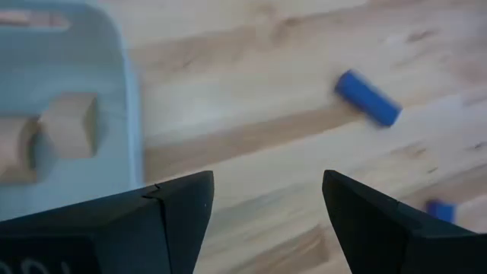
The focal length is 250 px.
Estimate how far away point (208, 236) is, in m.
0.236
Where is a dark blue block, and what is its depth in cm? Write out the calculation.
Position in the image: (354, 88)
Opposite edges: (340, 78), (396, 119)
Apparent size = √((396 - 340)² + (119 - 78)²) = 69 px
Real size ≈ 7.9 cm
Depth = focal length × real size / apparent size = 250 × 7.9 / 69 = 28.6 cm
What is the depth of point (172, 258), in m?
0.063
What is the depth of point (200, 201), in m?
0.085
